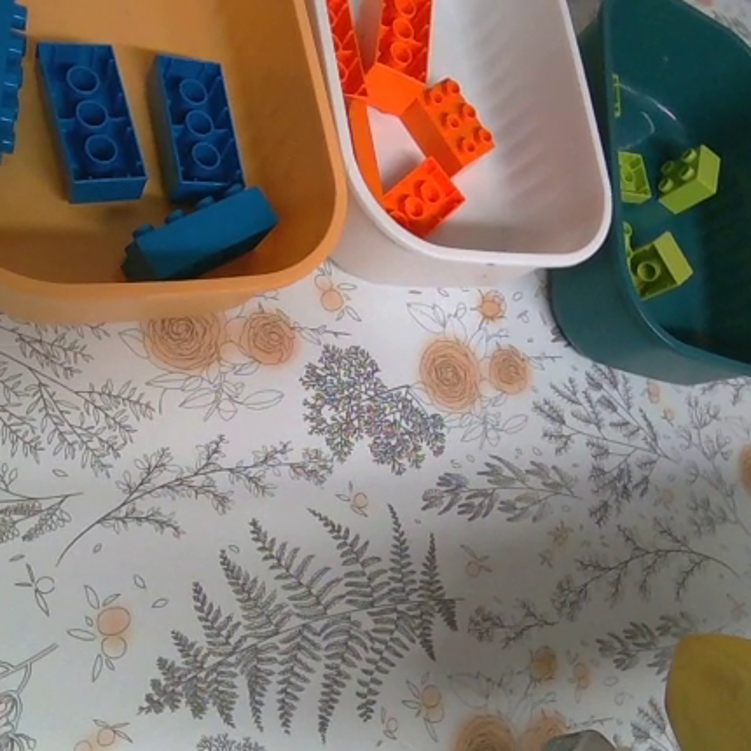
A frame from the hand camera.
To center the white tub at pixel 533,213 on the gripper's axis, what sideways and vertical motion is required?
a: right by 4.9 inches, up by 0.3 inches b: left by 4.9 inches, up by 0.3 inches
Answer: a
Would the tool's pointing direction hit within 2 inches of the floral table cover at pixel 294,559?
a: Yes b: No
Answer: b
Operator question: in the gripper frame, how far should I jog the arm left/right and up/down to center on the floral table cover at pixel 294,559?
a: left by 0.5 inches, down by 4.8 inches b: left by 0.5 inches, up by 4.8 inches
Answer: a
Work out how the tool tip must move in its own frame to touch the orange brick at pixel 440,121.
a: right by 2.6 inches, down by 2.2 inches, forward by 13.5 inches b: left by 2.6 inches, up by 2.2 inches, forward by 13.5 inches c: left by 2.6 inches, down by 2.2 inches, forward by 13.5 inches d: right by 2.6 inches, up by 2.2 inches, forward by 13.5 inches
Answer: d
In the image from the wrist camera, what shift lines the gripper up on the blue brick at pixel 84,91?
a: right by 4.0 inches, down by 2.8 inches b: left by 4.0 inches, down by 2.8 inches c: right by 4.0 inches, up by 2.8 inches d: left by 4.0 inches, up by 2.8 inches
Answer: d
